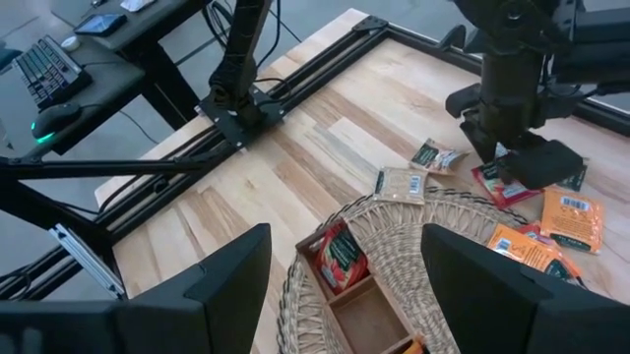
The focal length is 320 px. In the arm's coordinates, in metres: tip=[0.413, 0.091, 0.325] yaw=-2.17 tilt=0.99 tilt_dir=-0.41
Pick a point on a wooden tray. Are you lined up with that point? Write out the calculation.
Wooden tray: at (359, 310)
Spot straight below the gripper: (399, 349)
Gap right in the image ≈ -0.043 m
Gap up in the image ≈ 0.046 m
Image right, in the arm's axes = (cos(yaw), sin(yaw)) = (cos(-2.17), sin(-2.17)) = (-0.564, -0.826)
Image up, in the arm's axes = (-sin(yaw), cos(yaw)) = (0.826, -0.564)
Move = gap right * image right + gap up * image up = -0.043 * (-0.564, -0.826) + 0.046 * (0.826, -0.564) = (0.062, 0.010) m
Goal = tip + move = (0.413, 0.091) + (0.062, 0.010) = (0.475, 0.101) m
Length of the move = sqrt(0.062^2 + 0.010^2) = 0.063 m
Lined up (within 0.02 m)? 0.063 >= 0.02, so no
